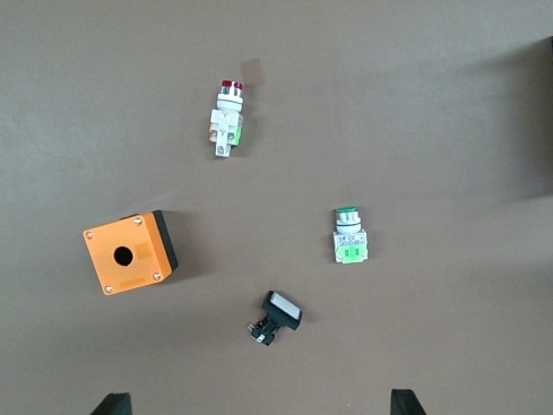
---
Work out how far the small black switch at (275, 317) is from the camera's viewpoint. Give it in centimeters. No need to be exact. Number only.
51

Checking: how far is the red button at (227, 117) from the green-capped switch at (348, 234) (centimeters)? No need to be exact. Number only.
19

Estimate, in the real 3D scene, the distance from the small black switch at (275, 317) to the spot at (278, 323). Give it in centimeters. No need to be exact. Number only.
2

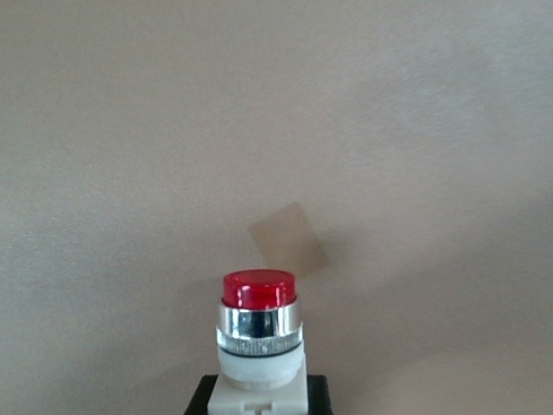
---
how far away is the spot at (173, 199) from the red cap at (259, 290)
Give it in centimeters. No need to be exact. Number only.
6

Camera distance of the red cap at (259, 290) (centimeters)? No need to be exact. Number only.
13

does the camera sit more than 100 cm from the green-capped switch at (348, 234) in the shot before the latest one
No.

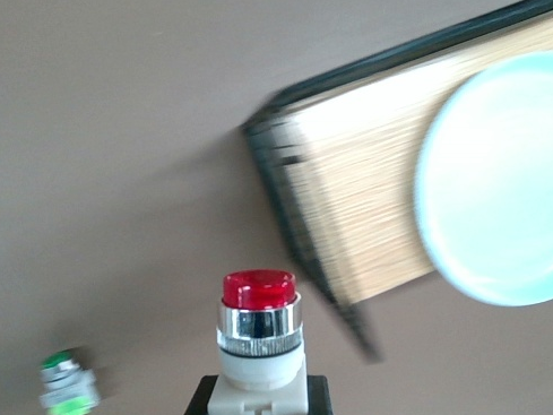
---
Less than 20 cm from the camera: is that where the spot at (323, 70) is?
No.

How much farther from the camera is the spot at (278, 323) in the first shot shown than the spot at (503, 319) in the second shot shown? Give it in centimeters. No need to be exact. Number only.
35

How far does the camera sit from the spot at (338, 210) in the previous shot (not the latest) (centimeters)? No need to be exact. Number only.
18

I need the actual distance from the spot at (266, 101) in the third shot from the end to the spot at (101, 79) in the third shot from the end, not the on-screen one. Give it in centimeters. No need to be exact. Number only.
20

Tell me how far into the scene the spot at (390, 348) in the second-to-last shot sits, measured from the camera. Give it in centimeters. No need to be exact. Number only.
18

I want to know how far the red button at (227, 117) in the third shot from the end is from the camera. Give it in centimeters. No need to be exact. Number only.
49

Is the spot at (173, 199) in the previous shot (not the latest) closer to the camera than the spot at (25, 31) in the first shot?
Yes.

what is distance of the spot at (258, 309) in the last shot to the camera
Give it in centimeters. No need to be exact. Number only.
13

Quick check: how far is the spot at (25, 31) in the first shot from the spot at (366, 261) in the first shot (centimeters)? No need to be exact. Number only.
49

